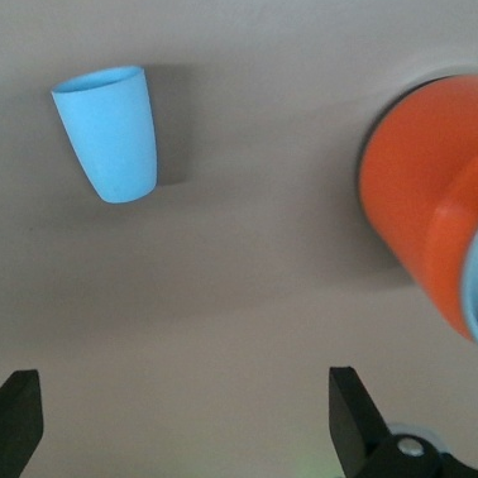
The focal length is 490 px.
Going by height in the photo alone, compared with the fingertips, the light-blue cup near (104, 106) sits higher.
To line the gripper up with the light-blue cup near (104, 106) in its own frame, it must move 10.6 centimeters up.
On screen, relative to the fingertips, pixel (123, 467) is lower.
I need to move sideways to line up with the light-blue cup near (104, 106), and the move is 7.8 centimeters left.
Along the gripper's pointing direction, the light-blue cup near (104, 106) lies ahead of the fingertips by 24.3 centimeters.
